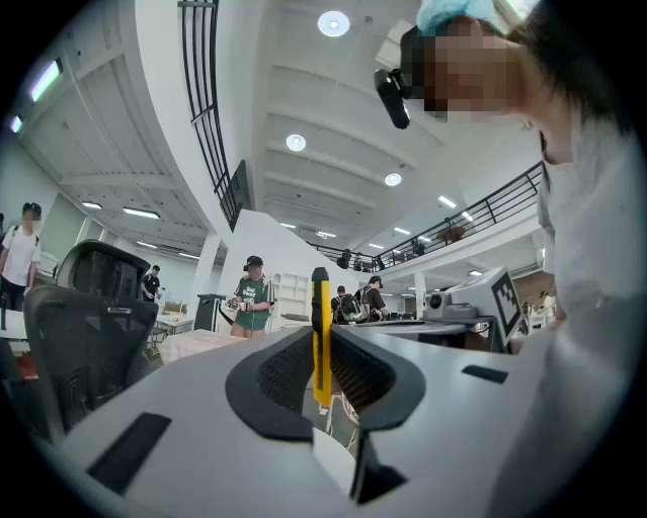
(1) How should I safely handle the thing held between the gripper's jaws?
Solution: Hold it by its yellow handle and keep the blade retracted when you aren't cutting.
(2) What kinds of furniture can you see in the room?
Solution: A black mesh-backed chair, tables and white shelves
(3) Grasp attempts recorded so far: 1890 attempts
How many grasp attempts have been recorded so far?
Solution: 1890 attempts
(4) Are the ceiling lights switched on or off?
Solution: The ceiling lights are switched on.
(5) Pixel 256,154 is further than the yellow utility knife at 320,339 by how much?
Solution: By about 3.45 m.
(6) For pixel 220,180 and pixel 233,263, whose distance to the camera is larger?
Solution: Pixel 233,263 lies farther out.
